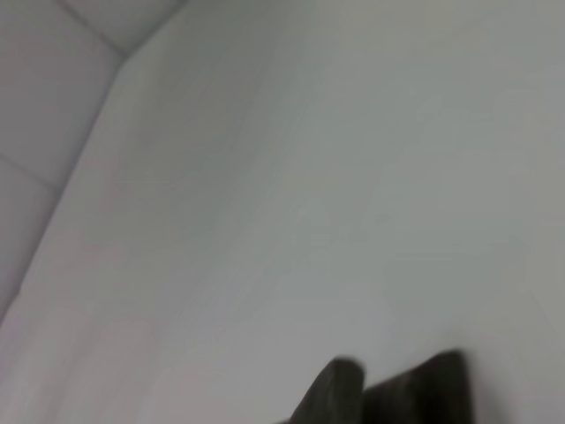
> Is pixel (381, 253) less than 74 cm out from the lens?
Yes
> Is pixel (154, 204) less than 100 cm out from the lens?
Yes
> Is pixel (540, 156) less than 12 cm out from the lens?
No
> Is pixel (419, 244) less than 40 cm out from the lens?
Yes
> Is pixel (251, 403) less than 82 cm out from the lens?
Yes
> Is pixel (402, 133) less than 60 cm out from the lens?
Yes
